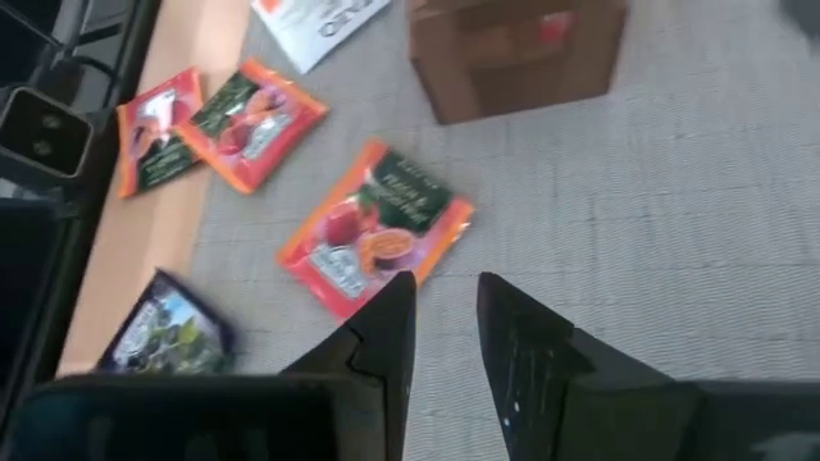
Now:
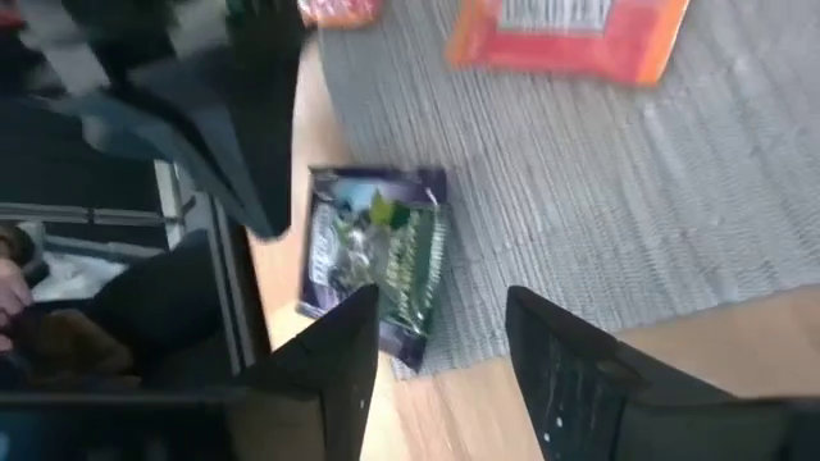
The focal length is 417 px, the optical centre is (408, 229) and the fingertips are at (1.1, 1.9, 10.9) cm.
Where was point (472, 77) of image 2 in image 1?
[286, 278]
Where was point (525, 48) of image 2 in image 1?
[318, 283]
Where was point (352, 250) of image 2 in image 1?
[154, 352]
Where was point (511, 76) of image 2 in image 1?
[307, 292]
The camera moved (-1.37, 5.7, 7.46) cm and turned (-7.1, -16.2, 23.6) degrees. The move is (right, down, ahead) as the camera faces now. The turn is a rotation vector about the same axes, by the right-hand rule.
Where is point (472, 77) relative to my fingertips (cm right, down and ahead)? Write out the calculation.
Same point in image 1: (286, 278)
Lens distortion: small
Corrected for the turn = (286, 278) rotated by (7.1, 16.2, -23.6) degrees = (423, 246)
Disparity in y = 246 - 77 = 169 px
Pixels from centre = 246 - 229 = 17 px
Depth = (focal length * move down - pixels from centre * move ahead) / disparity = (417 * 5.7 - 17 * 7.46) / 169 = (2376.9 - 126.82) / 169 = 2250.08 / 169 = 13.3 cm
Right of the camera = (x - centre x) * depth / focal length = (472 - 408) * 13.3 / 417 = 2.0 cm
Down from the camera = (y - centre y) * depth / focal length = (77 - 229) * 13.3 / 417 = -4.8 cm
From the fingertips = (right, down, depth) - fingertips = (2.0, -4.8, 13.3) - (1.1, 1.9, 10.9) = (0.9, -6.7, 2.4) cm
Between the fingers? no
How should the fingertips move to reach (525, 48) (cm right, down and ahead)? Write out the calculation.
Same point in image 1: (318, 283)
Lens distortion: small
Corrected for the turn = (318, 283) rotated by (7.1, 16.2, -23.6) degrees = (452, 239)
Disparity in y = 239 - 48 = 191 px
Pixels from centre = 239 - 229 = 10 px
Depth = (focal length * move down - pixels from centre * move ahead) / disparity = (417 * 5.7 - 10 * 7.46) / 191 = (2376.9 - 74.6) / 191 = 2302.3 / 191 = 12.1 cm
Right of the camera = (x - centre x) * depth / focal length = (525 - 408) * 12.1 / 417 = 3.4 cm
Down from the camera = (y - centre y) * depth / focal length = (48 - 229) * 12.1 / 417 = -5.3 cm
From the fingertips = (right, down, depth) - fingertips = (3.4, -5.3, 12.1) - (1.1, 1.9, 10.9) = (2.3, -7.2, 1.2) cm
Between the fingers? no
